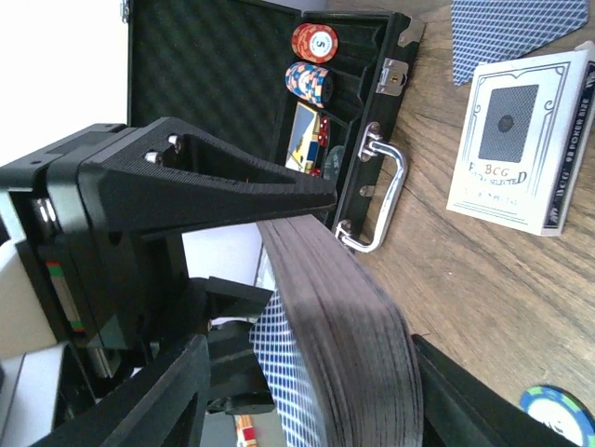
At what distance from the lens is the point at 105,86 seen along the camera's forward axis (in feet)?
1.595

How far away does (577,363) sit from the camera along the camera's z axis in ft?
0.597

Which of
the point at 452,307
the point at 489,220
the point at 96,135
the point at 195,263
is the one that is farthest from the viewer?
the point at 195,263

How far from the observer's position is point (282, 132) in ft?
1.633

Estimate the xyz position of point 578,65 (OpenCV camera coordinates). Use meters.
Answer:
(0.132, -0.073, 0.168)

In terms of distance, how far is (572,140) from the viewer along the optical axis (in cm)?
17.5

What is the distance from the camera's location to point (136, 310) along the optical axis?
13.0 centimetres

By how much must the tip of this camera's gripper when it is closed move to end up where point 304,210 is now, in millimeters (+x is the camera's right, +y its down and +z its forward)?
(1, -39, 26)

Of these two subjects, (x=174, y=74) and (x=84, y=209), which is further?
(x=174, y=74)

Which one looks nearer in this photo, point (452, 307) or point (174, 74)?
point (452, 307)

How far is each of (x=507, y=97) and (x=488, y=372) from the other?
16.8 cm

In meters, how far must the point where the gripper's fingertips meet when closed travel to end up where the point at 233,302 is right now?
0.069

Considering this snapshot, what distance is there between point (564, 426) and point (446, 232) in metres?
0.129

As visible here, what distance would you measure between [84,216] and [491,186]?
0.671 feet

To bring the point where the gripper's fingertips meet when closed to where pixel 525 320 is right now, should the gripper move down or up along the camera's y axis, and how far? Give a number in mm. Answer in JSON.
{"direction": "down", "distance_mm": 22}

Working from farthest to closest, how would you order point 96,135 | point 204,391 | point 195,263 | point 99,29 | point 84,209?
point 195,263
point 99,29
point 96,135
point 84,209
point 204,391

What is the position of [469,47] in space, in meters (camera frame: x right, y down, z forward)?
(0.120, -0.121, 0.247)

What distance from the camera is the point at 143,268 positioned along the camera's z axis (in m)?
0.131

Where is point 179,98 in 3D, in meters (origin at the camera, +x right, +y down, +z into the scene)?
(-0.157, -0.169, 0.488)

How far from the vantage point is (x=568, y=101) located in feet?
0.563

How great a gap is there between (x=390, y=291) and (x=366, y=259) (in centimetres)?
4.8

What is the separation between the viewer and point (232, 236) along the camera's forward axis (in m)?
0.674

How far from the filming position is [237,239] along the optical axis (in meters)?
0.682

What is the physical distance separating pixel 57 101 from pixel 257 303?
19.10 inches

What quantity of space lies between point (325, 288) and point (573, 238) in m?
0.166

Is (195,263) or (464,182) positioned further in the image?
(195,263)

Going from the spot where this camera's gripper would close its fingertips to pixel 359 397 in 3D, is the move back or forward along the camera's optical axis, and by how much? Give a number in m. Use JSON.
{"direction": "back", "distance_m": 0.020}
